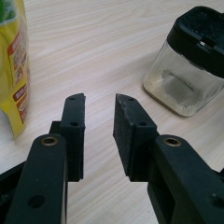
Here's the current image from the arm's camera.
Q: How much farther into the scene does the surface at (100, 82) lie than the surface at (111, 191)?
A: Approximately 72 millimetres.
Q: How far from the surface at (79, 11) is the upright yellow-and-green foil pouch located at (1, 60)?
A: Approximately 261 millimetres.
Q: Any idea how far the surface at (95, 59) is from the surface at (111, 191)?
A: Approximately 169 millimetres.
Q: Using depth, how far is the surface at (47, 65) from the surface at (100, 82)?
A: Approximately 67 millimetres.
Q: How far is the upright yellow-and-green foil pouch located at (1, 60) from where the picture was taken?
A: Approximately 107 millimetres.
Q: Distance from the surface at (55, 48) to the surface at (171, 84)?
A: Approximately 151 millimetres.
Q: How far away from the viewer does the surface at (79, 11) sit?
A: Approximately 329 millimetres.
